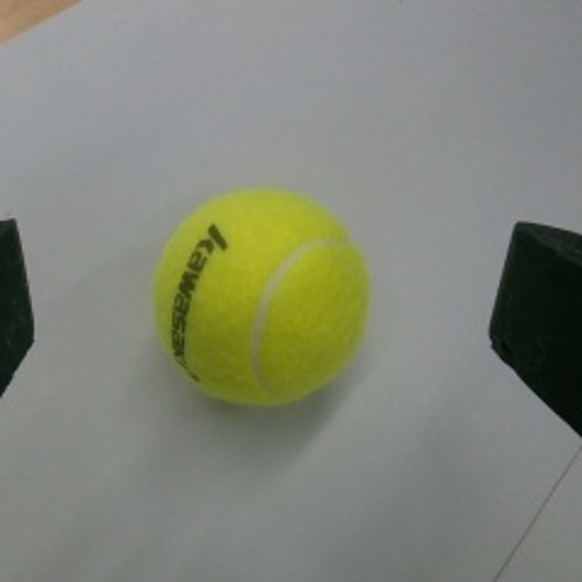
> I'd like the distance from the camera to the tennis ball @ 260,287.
The tennis ball @ 260,287 sits about 0.134 m away.
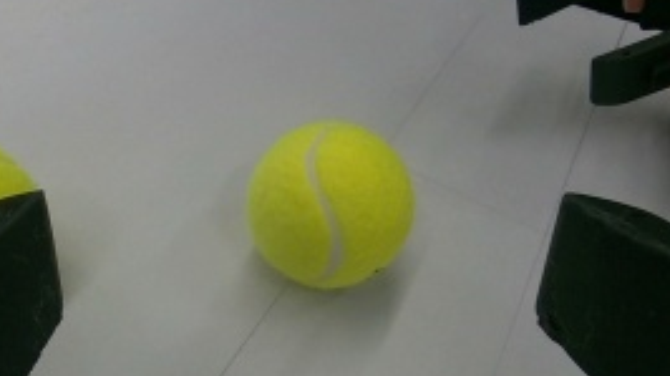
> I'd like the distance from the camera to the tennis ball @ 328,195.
The tennis ball @ 328,195 sits about 0.192 m away.
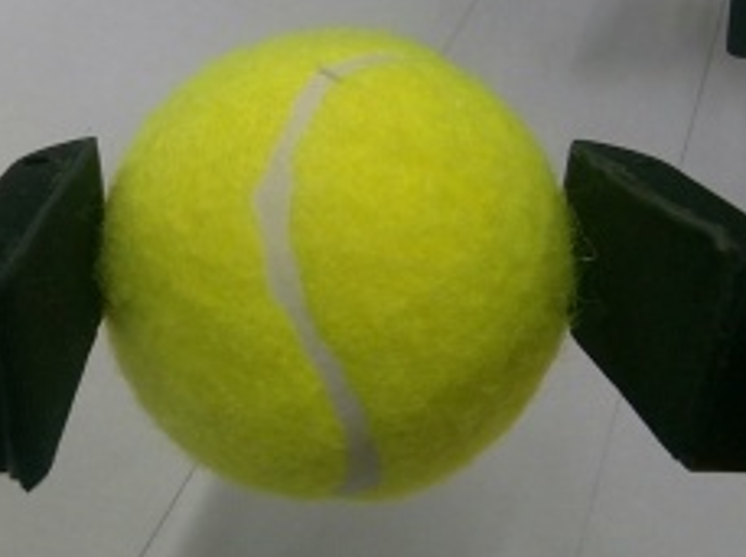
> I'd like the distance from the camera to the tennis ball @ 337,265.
The tennis ball @ 337,265 sits about 0.086 m away.
